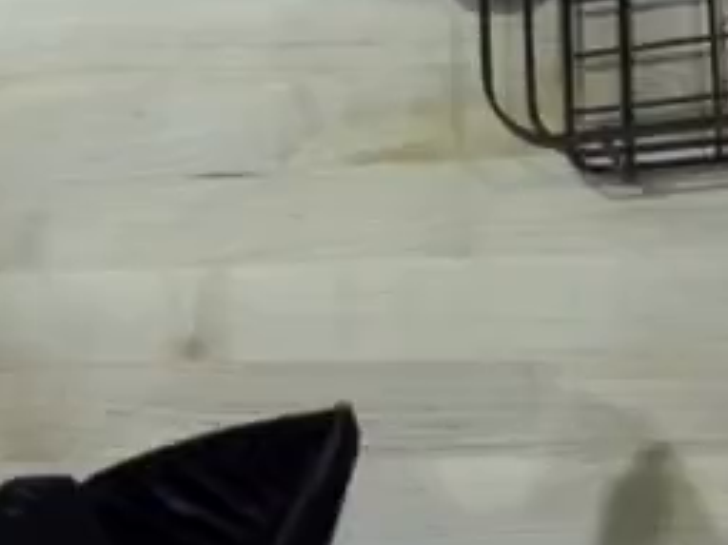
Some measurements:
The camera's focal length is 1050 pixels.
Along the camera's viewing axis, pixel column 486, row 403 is 45.5 cm out.
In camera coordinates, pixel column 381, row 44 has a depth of 51.6 cm.
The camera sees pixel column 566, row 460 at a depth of 43.7 cm.
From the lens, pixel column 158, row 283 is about 52.7 cm away.
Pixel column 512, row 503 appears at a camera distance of 44.1 cm.
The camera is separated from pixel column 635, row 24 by 46.9 cm.
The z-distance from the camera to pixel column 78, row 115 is 56.6 cm.
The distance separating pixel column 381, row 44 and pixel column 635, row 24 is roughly 12.3 cm.
